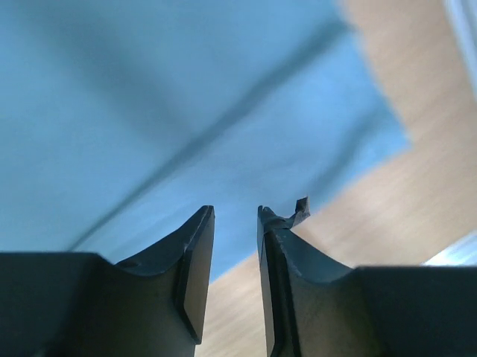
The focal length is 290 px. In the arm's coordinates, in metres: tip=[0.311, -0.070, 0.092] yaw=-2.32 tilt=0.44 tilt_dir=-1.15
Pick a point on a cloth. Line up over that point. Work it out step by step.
Cloth: pixel (150, 111)
Spot straight below the gripper: (215, 150)
Error right in the image ≈ -0.045 m
Error up in the image ≈ 0.032 m
Image right, in the arm's axes = (cos(yaw), sin(yaw)) = (cos(-2.32), sin(-2.32)) = (-0.681, -0.732)
Image up, in the arm's axes = (-sin(yaw), cos(yaw)) = (0.732, -0.681)
Move = error right * image right + error up * image up = -0.045 * (-0.681, -0.732) + 0.032 * (0.732, -0.681) = (0.054, 0.011) m
Target = tip + move = (0.311, -0.070) + (0.054, 0.011) = (0.365, -0.059) m
Length of the move = sqrt(0.054^2 + 0.011^2) = 0.055 m
Lined up before moving (within 0.02 m)? 0.055 >= 0.02, so no
